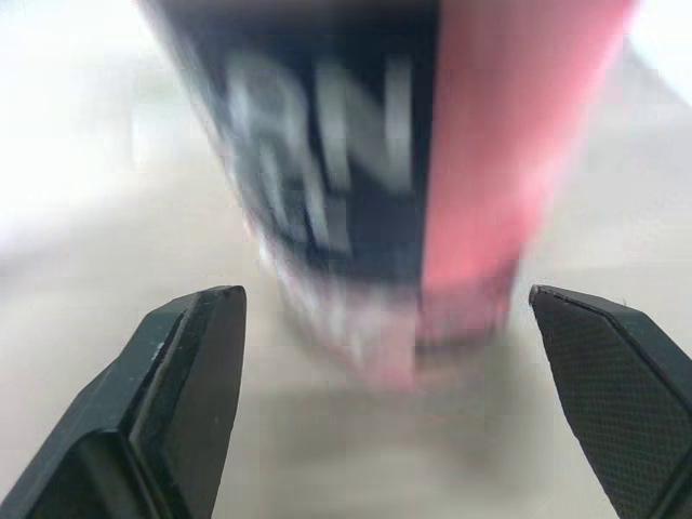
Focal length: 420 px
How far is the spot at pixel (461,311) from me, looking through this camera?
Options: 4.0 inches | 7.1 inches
4.0 inches
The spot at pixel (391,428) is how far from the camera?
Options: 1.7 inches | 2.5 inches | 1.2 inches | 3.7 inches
3.7 inches
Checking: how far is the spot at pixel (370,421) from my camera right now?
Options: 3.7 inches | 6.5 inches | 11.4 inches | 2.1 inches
3.7 inches
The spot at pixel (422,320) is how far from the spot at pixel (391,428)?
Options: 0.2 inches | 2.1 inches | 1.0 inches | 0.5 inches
1.0 inches
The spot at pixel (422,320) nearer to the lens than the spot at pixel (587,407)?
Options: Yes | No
No
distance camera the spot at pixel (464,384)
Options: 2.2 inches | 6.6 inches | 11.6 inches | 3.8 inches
3.8 inches
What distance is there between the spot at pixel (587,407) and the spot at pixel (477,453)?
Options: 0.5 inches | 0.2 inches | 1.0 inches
1.0 inches
